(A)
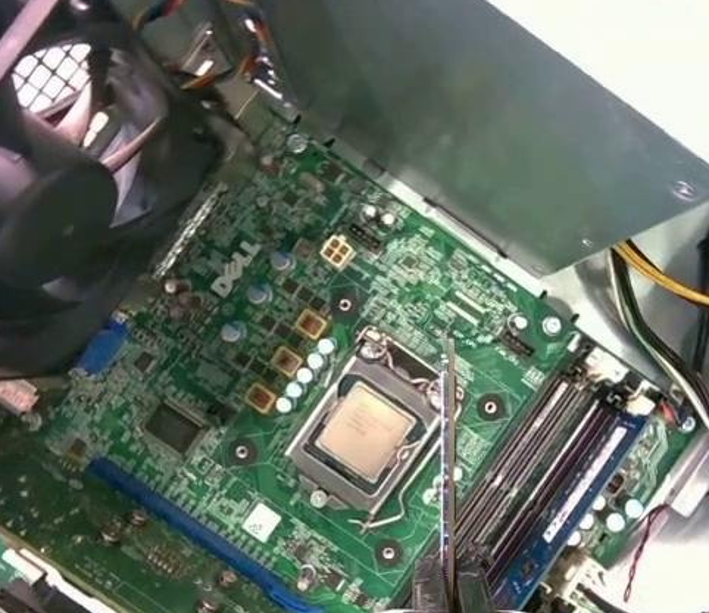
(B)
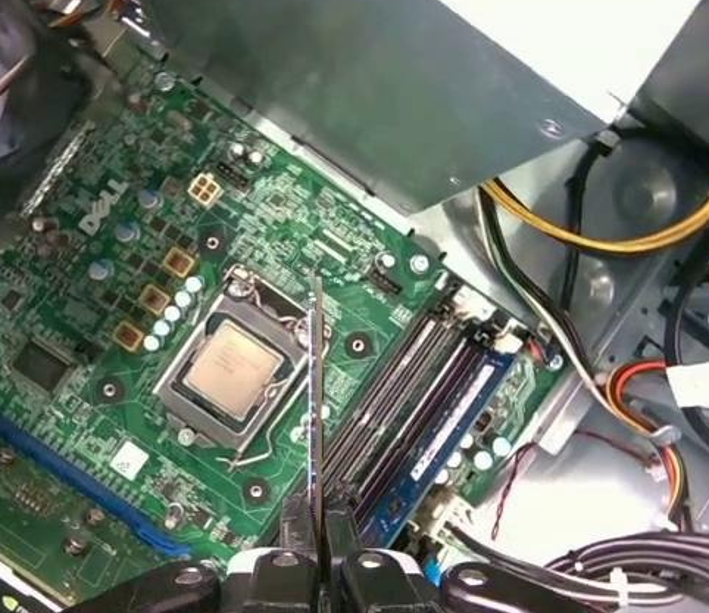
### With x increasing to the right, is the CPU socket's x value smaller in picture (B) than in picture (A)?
Yes.

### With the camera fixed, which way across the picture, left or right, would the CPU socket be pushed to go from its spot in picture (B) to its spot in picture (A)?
Right.

